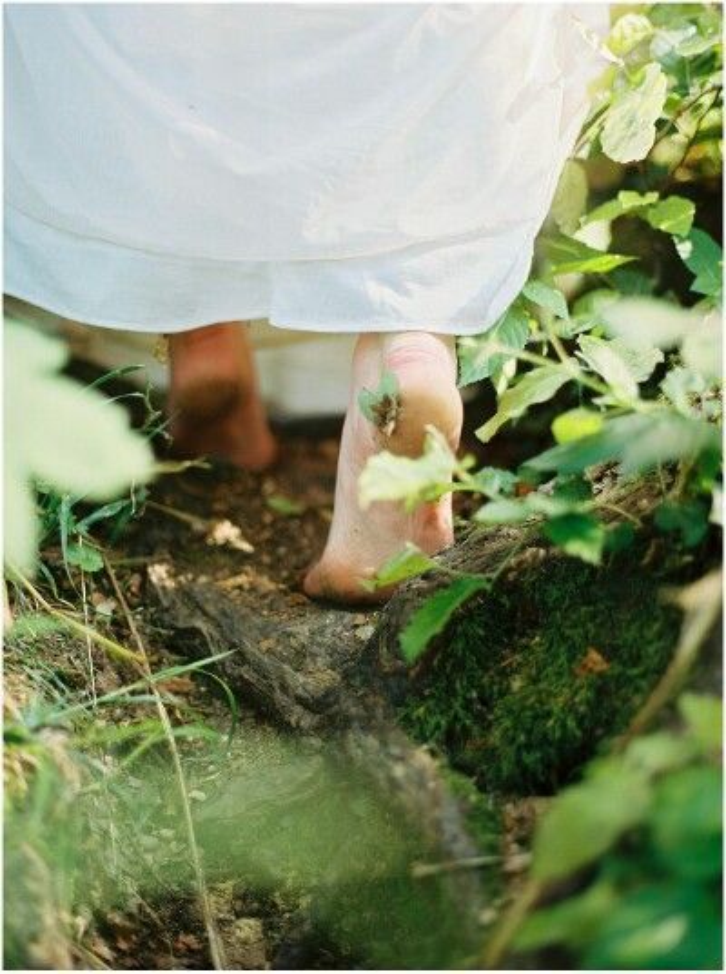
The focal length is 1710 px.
Operator: In this picture, how far from the camera is the moss-covered rock in feet? Leave out the unit.
Robot: 4.0
